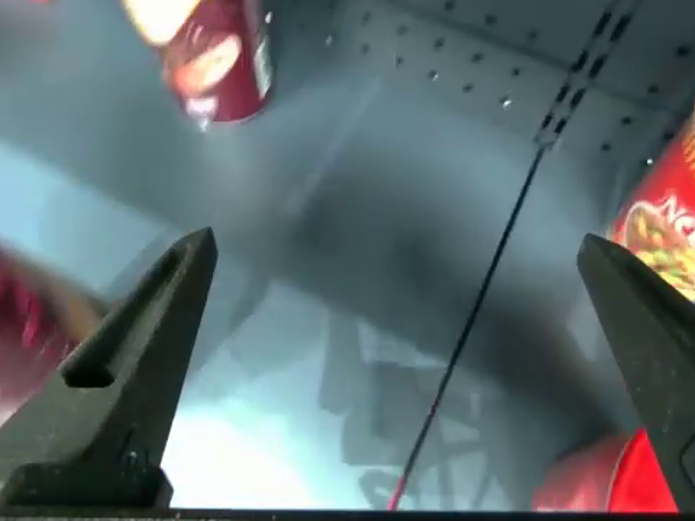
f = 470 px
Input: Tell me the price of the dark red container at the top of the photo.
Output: I can't tell its price from the photo.
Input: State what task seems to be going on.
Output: The gripper seems to be moving over a metal shelf of packaged goods, perhaps to pick up or place an item.
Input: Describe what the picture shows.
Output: Two dark gripper fingers reach over a shiny grey metal shelf with a perforated back panel, with red and dark red packaged items around the edges.
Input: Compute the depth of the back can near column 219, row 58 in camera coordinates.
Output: About 27.0 cm from the camera.
